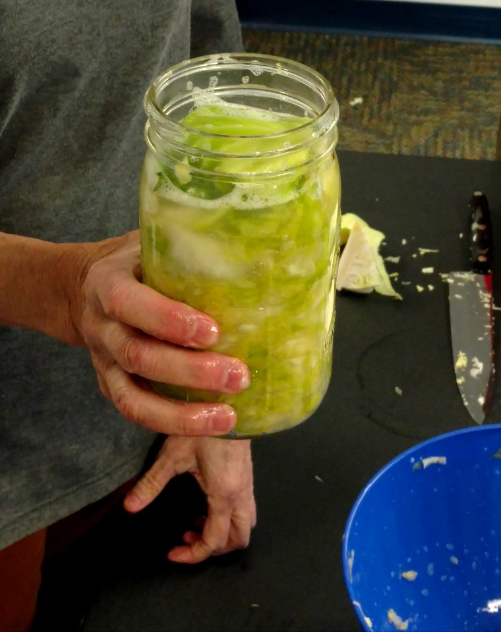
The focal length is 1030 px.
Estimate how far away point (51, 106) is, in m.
0.68
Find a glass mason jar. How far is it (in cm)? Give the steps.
Position in the image: (247, 222)
Edge pixels: (223, 56), (276, 430)
Size in the image = sqrt((276 - 223)^2 + (430 - 56)^2) = 378 px
True size: about 17.1 cm
Depth = focal length * true size / size in the image = 1030 * 17.1 / 378 = 46.6 cm
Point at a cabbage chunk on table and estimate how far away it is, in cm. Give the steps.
Position in the image: (362, 259)
Edge pixels: (348, 212), (372, 291)
Size in the image = sqrt((372 - 348)^2 + (291 - 212)^2) = 83 px
True size: about 6.3 cm
Depth = focal length * true size / size in the image = 1030 * 6.3 / 83 = 78.2 cm
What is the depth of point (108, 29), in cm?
68.9
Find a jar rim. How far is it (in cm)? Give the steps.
Position in the image: (240, 59)
Edge pixels: (146, 91), (333, 92)
Size in the image = sqrt((333 - 146)^2 + (92 - 91)^2) = 187 px
True size: about 8.8 cm
Depth = focal length * true size / size in the image = 1030 * 8.8 / 187 = 48.5 cm
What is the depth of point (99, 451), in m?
0.72
